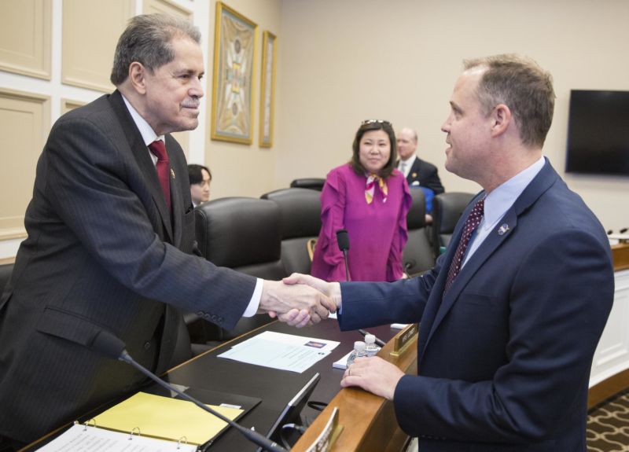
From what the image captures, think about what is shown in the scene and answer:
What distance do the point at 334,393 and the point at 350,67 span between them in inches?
217

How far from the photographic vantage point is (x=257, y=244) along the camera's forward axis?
2.68m

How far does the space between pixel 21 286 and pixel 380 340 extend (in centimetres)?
105

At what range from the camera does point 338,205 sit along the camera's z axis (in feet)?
10.2

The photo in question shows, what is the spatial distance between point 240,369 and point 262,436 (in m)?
0.63

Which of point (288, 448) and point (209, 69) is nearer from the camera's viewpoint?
point (288, 448)

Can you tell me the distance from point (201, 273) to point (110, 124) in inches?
16.4

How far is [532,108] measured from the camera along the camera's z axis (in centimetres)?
124

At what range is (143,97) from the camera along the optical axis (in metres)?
1.49

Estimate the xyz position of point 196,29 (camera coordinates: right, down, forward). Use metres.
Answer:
(-0.33, -0.55, 1.61)

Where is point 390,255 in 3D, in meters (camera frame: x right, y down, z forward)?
(0.44, 0.17, 3.31)

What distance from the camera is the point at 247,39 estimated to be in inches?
224

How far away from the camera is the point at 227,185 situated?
559 centimetres

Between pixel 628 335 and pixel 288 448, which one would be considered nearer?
pixel 288 448

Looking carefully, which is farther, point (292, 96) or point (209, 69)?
point (292, 96)

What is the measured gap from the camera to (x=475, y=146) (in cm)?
130

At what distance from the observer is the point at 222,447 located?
3.65 ft

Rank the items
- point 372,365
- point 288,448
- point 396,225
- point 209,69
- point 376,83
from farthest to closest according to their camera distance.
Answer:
1. point 376,83
2. point 209,69
3. point 396,225
4. point 372,365
5. point 288,448

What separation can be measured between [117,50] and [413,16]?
5.28 meters

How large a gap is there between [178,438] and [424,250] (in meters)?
3.27

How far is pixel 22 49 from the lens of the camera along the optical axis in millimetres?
2930

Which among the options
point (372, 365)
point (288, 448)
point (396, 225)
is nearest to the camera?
point (288, 448)

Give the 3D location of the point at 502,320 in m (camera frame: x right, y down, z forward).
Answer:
(0.37, 0.19, 1.12)
